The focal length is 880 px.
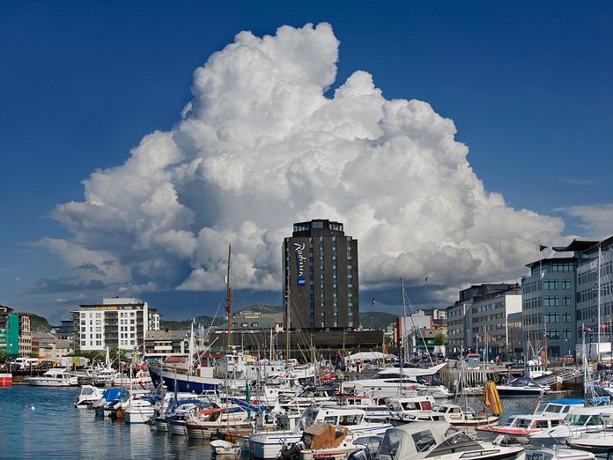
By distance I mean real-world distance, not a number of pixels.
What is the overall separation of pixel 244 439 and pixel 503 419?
29.6 metres

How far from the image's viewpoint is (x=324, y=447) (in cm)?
4950

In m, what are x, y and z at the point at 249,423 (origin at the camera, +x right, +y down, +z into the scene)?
(-4.25, 14.47, 65.94)

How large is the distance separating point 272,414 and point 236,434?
293 centimetres

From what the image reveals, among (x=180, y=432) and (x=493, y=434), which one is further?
(x=180, y=432)

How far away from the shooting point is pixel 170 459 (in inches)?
2291

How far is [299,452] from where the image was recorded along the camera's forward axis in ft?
162

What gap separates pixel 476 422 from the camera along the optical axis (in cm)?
6581

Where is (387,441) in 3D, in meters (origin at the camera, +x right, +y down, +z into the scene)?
(3.85, 10.01, 41.62)

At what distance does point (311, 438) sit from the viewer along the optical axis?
49.5 meters

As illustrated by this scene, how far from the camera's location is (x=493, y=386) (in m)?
67.7

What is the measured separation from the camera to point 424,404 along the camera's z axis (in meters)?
73.0

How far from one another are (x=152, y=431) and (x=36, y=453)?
14068 mm

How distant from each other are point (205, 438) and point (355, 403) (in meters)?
17.2

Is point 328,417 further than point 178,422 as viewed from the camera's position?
No

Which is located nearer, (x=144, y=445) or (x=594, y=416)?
(x=594, y=416)

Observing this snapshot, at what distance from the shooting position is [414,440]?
41.3 meters

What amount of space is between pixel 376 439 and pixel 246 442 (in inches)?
554

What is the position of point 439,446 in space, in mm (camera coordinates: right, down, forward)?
(6272, 10237, 41718)

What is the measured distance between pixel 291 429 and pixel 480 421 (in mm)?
15726

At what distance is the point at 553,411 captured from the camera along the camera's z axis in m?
59.9
